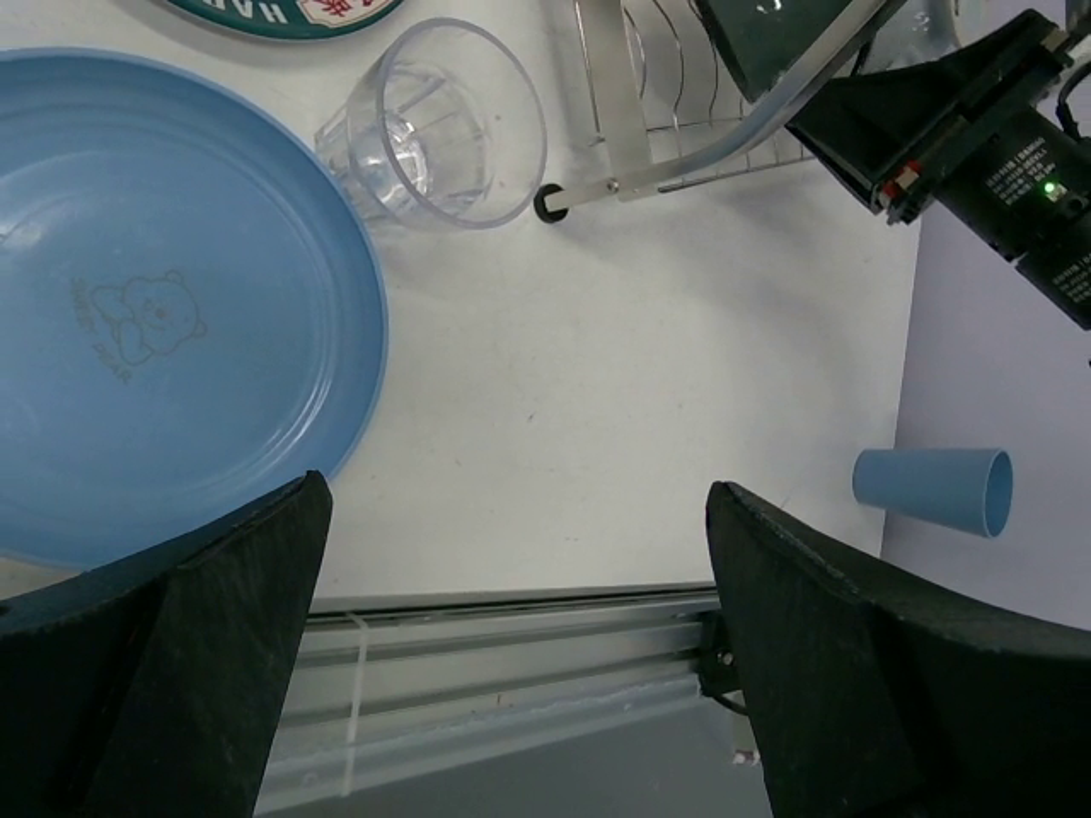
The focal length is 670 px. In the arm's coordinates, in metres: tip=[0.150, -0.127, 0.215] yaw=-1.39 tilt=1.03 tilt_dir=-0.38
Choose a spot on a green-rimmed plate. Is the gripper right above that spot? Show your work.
Green-rimmed plate: at (270, 26)
Going straight down, the gripper lands at: (234, 426)
Gap right in the picture: about 0.013 m
Gap up in the picture: about 0.176 m
Picture right, in the arm's axes = (cos(yaw), sin(yaw)) = (cos(-1.39), sin(-1.39)) = (0.180, -0.984)
Picture up, in the arm's axes = (-sin(yaw), cos(yaw)) = (0.984, 0.180)
Move = gap right * picture right + gap up * picture up = 0.013 * (0.180, -0.984) + 0.176 * (0.984, 0.180) = (0.176, 0.019) m
Target = tip + move = (0.150, -0.127) + (0.176, 0.019) = (0.326, -0.108) m
Length of the move = sqrt(0.176^2 + 0.019^2) = 0.177 m
Lined up (within 0.02 m)? 0.177 >= 0.02, so no
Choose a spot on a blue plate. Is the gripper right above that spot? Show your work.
Blue plate: at (195, 305)
Going straight down, the gripper lands at: (234, 426)
Gap right in the picture: about -0.015 m
Gap up in the picture: about 0.054 m
Picture right, in the arm's axes = (cos(yaw), sin(yaw)) = (cos(-1.39), sin(-1.39)) = (0.180, -0.984)
Picture up, in the arm's axes = (-sin(yaw), cos(yaw)) = (0.984, 0.180)
Move = gap right * picture right + gap up * picture up = -0.015 * (0.180, -0.984) + 0.054 * (0.984, 0.180) = (0.050, 0.024) m
Target = tip + move = (0.150, -0.127) + (0.050, 0.024) = (0.200, -0.103) m
Length of the move = sqrt(0.050^2 + 0.024^2) = 0.055 m
Lined up (within 0.02 m)? 0.055 >= 0.02, so no
